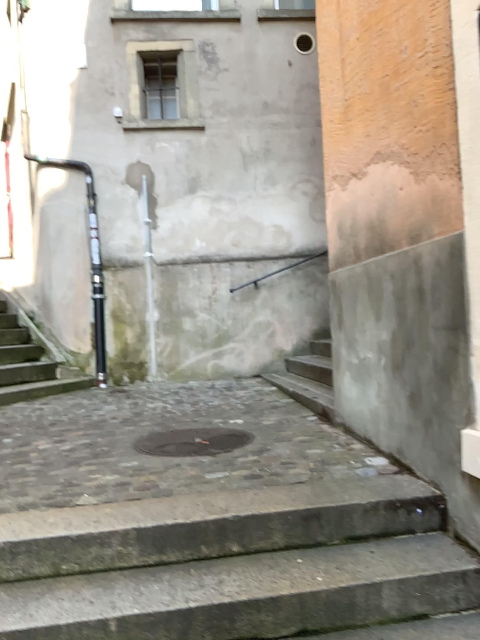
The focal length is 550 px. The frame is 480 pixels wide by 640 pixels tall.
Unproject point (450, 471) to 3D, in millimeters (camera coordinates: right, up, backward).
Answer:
(815, -589, -2142)

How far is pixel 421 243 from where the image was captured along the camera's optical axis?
2.28 meters

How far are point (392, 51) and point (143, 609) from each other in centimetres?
243

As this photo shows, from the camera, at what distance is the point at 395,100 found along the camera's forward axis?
8.04 ft

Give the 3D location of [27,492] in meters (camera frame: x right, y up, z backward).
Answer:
(-0.93, -0.75, -2.42)

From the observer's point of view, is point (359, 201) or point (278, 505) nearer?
point (278, 505)

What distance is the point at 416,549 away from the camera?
2.06m

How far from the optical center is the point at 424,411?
2.33 m

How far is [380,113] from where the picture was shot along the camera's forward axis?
2624 millimetres

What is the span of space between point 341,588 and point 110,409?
2881mm

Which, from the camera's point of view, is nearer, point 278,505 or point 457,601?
point 457,601

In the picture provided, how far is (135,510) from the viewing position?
7.05ft

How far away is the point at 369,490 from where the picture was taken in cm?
229

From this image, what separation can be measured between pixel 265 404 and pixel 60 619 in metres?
2.58

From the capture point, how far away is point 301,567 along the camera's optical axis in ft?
6.39

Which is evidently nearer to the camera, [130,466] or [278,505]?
[278,505]

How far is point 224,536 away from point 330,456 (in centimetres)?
84

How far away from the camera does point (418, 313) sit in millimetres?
2327

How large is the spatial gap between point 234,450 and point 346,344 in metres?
0.90

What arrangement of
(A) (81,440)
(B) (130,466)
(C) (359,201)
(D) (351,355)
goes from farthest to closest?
(A) (81,440), (D) (351,355), (C) (359,201), (B) (130,466)

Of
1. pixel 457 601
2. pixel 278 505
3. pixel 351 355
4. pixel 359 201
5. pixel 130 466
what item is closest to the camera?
pixel 457 601

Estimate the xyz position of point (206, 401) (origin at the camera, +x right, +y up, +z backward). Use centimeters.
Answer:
(-27, -66, -445)

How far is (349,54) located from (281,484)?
7.33 ft
